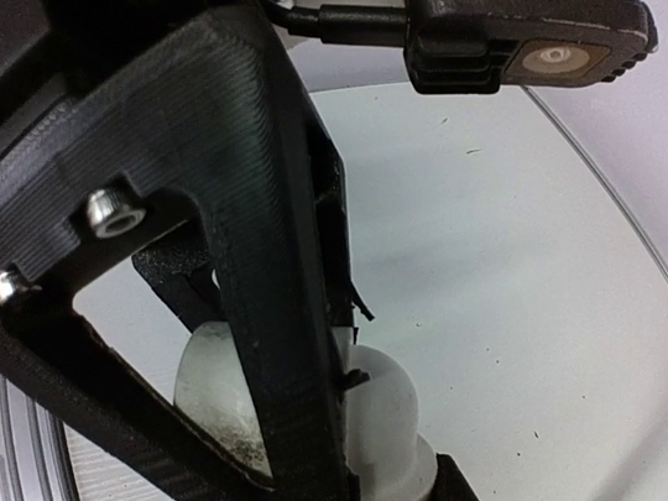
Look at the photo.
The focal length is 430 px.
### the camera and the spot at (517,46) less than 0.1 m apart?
yes

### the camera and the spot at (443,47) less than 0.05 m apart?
no

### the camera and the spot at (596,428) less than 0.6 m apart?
yes

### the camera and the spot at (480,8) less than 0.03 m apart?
no

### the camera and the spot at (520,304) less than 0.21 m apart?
no

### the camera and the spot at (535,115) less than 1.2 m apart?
yes

